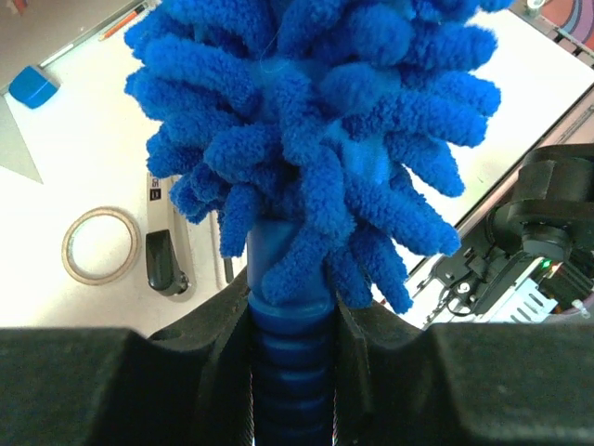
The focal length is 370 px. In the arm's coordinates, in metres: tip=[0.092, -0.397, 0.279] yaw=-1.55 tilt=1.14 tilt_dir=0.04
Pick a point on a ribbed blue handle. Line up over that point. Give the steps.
Ribbed blue handle: pixel (293, 334)
Where the gripper would land: (292, 266)
Error right in the picture ~ 0.003 m
Error up in the picture ~ -0.024 m
Picture right, in the arm's axes = (cos(yaw), sin(yaw)) = (cos(-1.55), sin(-1.55)) = (0.021, -1.000)
Picture up, in the arm's axes = (-sin(yaw), cos(yaw)) = (1.000, 0.021)
Move = error right * picture right + error up * picture up = 0.003 * (0.021, -1.000) + (-0.024) * (1.000, 0.021) = (-0.024, -0.004) m
Goal = tip + move = (0.092, -0.397) + (-0.024, -0.004) = (0.068, -0.401) m
Length of the move = sqrt((-0.024)**2 + (-0.004)**2) = 0.024 m
Lined up already (within 0.02 m)? 0.024 >= 0.02, so no
